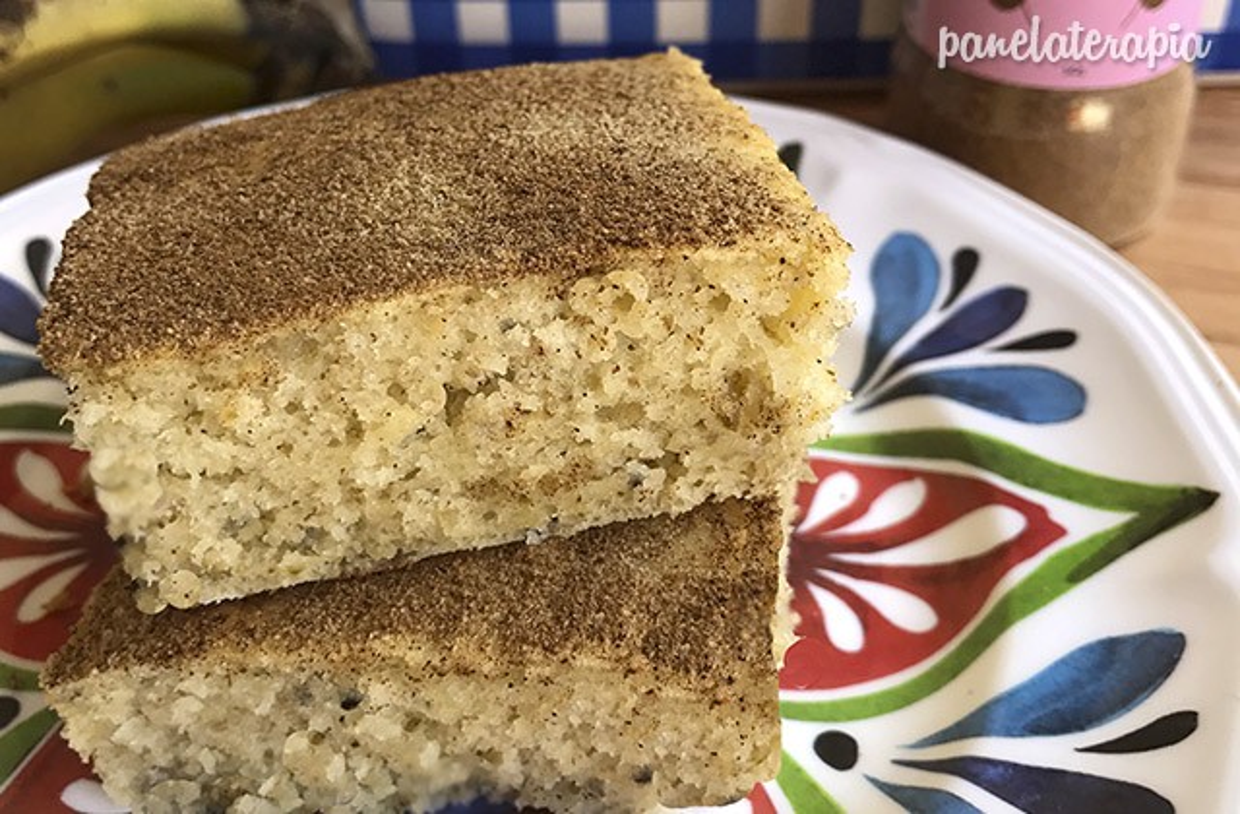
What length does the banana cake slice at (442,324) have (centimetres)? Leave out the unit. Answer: 8.0
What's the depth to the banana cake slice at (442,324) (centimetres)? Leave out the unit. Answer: 19.4
